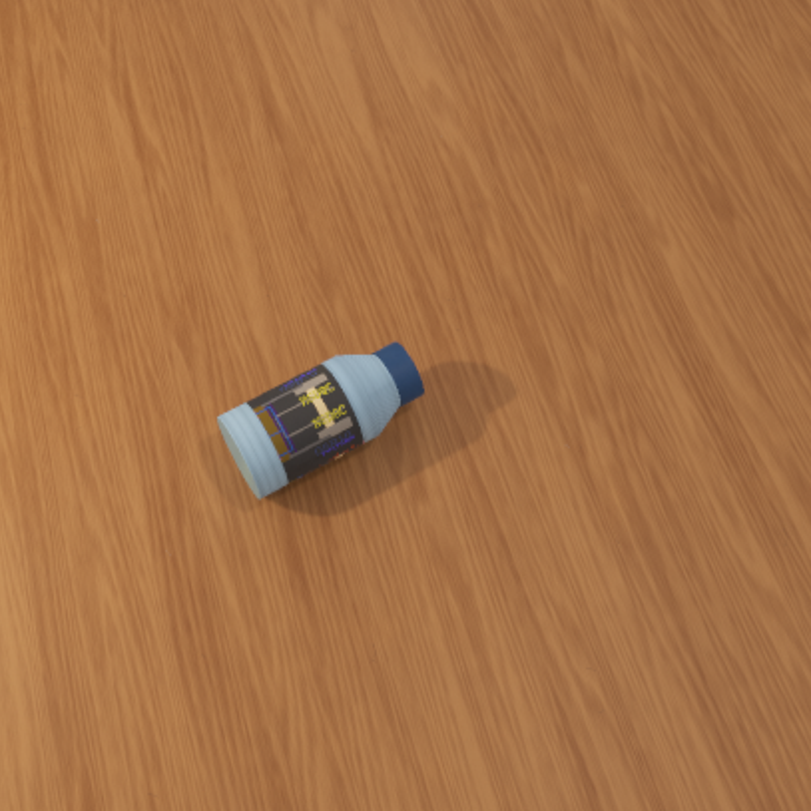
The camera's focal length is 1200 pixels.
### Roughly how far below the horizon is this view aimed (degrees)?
64°

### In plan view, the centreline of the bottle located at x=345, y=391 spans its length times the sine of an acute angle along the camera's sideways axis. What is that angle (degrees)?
57°

